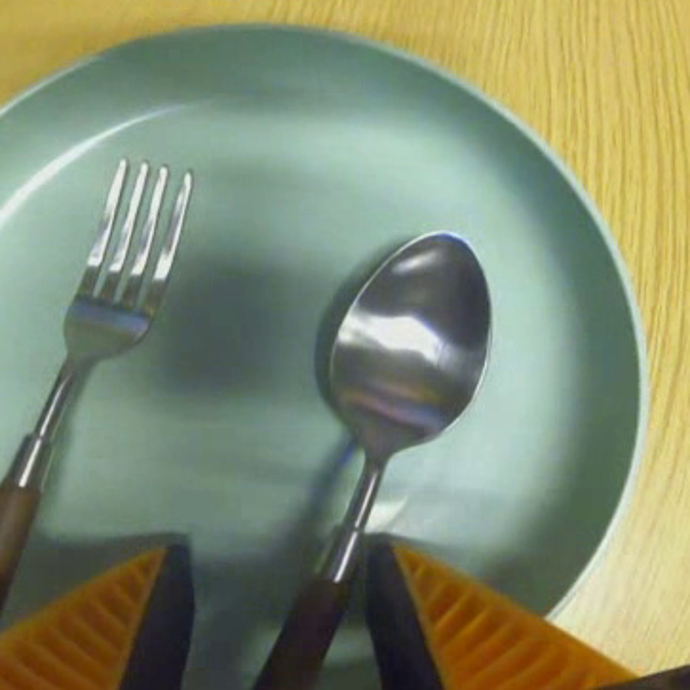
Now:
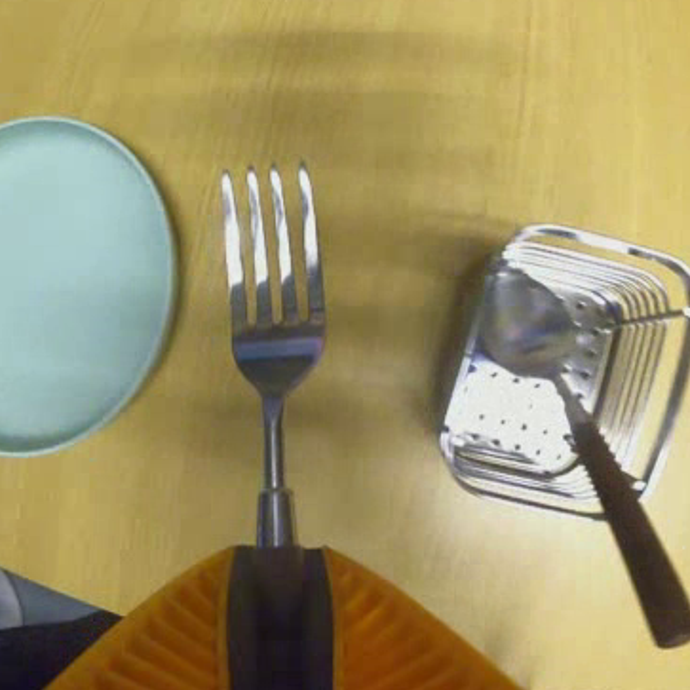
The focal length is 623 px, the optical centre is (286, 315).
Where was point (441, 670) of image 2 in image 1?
on the gripper
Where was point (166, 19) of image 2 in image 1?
out of view
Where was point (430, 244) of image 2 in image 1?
out of view
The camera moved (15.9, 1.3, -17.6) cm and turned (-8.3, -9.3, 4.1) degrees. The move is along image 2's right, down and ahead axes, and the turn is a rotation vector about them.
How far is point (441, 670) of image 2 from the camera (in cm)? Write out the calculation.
In image 1: it moves with the camera, so can't triangulate
Depth by eye ≈ 8.4 cm
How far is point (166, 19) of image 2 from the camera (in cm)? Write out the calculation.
In image 1: out of view, so can't triangulate
Depth by eye ≈ 34.7 cm
